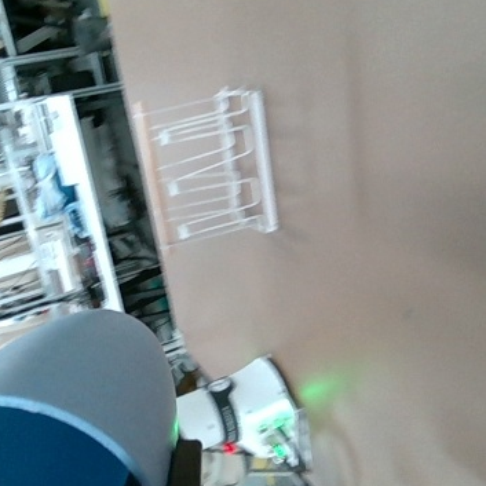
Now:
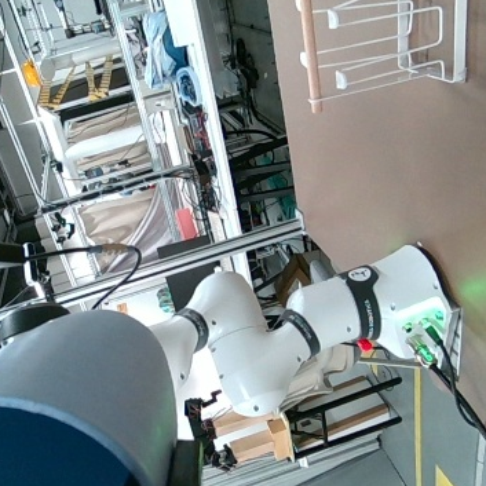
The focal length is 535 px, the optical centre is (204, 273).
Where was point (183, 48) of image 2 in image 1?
[72, 187]
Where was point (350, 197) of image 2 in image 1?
[215, 318]
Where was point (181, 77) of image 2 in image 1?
[70, 211]
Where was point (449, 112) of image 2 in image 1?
[272, 252]
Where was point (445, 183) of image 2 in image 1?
[277, 307]
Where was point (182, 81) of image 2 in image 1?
[71, 215]
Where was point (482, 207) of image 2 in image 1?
[303, 324]
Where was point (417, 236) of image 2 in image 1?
[266, 349]
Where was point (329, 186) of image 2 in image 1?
[199, 309]
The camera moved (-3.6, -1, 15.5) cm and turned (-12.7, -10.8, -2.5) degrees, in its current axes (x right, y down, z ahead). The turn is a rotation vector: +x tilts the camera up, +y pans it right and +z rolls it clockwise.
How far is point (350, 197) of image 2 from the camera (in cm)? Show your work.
Match in image 1: (215, 318)
Lens distortion: small
Without the rotation = (215, 318) rotated by (12.7, 10.8, 2.5) degrees = (319, 201)
Parallax in x = 319 - 350 = -31 px
Pixels from centre = 319 - 204 = 115 px
Depth = (focal length * move right - pixels from centre * move ahead) / parallax = (535 * (-3.6) - 115 * 15.5) / (-31) = (-1926 - 1782.5) / (-31) = -3708.5 / (-31) = 119.6 cm
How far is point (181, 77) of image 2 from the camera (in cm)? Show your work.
Match in image 1: (70, 211)
Lens distortion: small
Without the rotation = (70, 211) rotated by (12.7, 10.8, 2.5) degrees = (175, 85)
Parallax in y = 85 - 77 = 8 px, too small to triangulate
Depth: about 260.8 cm
